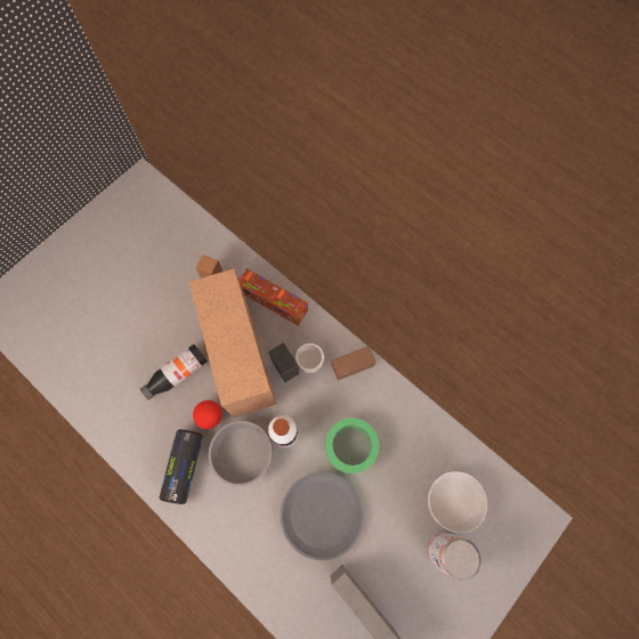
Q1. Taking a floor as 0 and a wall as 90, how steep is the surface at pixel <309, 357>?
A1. 1°

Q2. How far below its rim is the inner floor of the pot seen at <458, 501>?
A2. 4.3 centimeters

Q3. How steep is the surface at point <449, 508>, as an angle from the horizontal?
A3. 0°

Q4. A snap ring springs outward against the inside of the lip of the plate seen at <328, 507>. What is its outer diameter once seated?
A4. 14.9 centimeters

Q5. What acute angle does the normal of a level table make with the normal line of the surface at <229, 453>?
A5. 0°

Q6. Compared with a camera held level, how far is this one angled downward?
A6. 71°

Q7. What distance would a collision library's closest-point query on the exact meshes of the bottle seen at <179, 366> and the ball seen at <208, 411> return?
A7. 6.3 centimeters

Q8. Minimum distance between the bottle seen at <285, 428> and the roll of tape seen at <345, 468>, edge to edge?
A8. 5.8 centimeters

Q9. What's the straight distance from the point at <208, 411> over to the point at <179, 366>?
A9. 11.3 centimeters

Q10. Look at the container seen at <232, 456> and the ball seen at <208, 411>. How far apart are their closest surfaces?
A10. 1.7 centimeters

